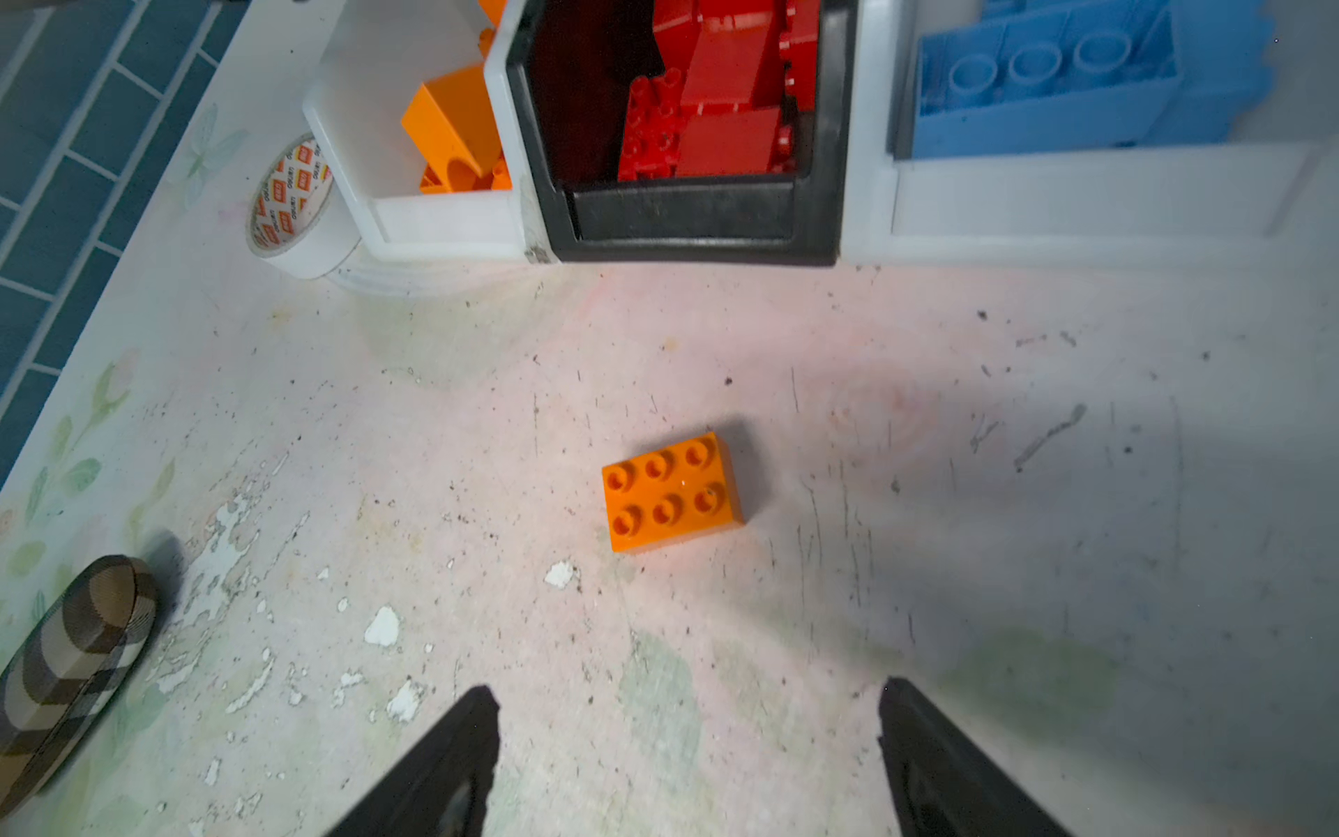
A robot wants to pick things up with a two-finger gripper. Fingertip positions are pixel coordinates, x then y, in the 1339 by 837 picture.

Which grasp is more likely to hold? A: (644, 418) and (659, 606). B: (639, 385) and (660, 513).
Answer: A

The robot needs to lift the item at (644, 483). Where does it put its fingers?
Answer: [[665, 432], [691, 572]]

